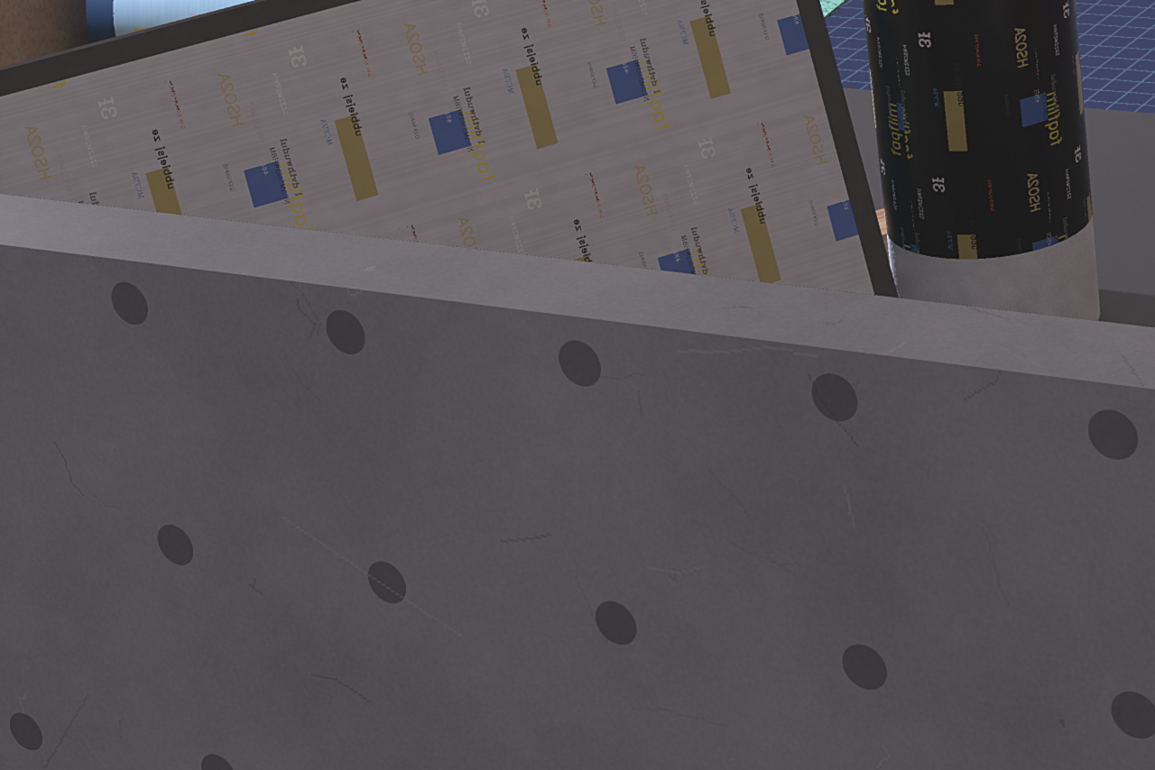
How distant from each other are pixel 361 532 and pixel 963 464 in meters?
0.118

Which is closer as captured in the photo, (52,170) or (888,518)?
(888,518)

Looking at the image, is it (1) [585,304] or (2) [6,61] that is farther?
(2) [6,61]

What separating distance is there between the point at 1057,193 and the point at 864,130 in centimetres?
26.9

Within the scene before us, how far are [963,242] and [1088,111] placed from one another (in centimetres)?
26.7

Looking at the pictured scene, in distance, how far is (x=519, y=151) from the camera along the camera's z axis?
49.32 inches

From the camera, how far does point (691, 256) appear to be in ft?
4.187

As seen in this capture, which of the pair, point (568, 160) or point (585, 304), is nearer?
point (585, 304)

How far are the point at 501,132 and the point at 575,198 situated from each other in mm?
34

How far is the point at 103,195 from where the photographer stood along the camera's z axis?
1.199 metres

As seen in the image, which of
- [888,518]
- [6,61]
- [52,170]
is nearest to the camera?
[888,518]

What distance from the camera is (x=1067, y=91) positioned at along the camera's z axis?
134.1 centimetres

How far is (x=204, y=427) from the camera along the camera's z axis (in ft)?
2.067

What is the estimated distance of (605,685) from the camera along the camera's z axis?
603 millimetres

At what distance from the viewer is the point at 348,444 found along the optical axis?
613mm

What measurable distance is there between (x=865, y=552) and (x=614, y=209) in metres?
0.708

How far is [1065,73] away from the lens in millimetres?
1339

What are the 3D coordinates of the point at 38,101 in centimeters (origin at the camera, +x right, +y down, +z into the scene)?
(-17.1, -9.0, 119.1)

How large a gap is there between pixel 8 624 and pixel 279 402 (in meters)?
0.090

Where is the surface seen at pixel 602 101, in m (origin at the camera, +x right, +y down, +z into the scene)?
(0.008, -0.096, 1.264)

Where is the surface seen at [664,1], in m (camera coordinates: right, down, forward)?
(0.030, -0.130, 1.273)

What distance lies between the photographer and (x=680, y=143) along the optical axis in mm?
1275

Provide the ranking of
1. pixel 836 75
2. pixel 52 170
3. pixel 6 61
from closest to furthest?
pixel 52 170 → pixel 836 75 → pixel 6 61
